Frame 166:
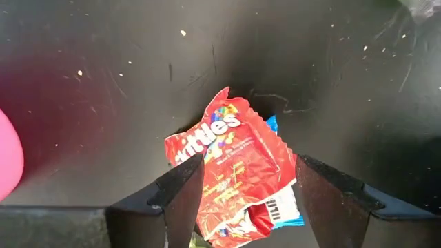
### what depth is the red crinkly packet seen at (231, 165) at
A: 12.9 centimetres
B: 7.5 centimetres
A

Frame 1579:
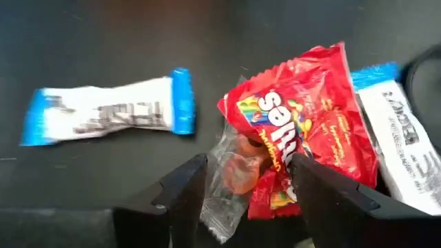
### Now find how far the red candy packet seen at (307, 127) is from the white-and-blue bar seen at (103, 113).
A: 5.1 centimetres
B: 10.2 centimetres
B

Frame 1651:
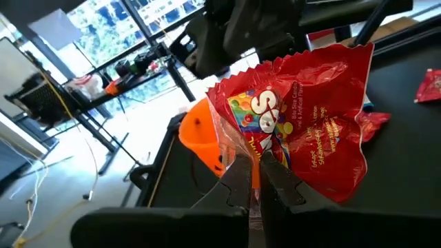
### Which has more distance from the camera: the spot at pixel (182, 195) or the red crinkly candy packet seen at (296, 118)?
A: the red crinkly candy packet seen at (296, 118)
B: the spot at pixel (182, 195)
B

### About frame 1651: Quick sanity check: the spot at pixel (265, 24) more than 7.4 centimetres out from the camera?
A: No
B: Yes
B

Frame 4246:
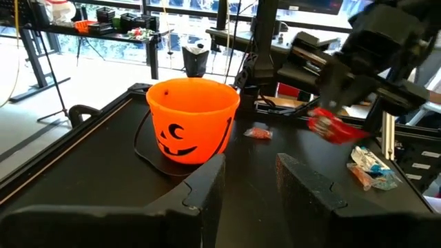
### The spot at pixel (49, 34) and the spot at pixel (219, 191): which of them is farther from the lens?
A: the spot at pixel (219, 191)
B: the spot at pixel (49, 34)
B

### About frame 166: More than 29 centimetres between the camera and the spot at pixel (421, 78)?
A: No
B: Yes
A

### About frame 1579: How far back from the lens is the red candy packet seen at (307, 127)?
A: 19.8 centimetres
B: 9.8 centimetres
B

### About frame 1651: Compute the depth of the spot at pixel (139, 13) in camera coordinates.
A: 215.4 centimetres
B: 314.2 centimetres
B

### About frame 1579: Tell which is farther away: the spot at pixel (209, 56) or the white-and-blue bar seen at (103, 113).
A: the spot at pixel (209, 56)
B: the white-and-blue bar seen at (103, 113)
A

